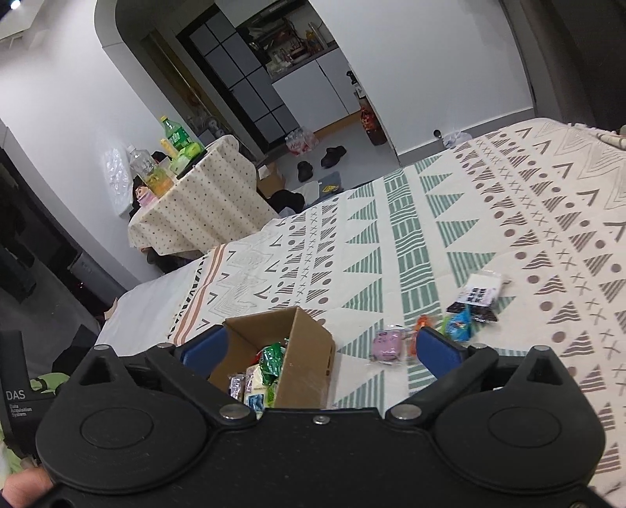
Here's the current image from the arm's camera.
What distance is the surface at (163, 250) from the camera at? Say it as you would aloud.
Ninety-nine centimetres.
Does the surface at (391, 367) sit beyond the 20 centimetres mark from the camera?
Yes.
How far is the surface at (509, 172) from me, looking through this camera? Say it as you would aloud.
Forty-five centimetres.
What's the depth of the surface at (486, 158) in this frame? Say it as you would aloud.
Fifty-one centimetres.
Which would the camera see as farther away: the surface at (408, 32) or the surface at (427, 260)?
The surface at (408, 32).
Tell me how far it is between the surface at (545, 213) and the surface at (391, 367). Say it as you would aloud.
Thirty-three centimetres.
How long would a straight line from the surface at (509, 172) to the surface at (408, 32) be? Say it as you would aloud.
One hundred fourteen centimetres.
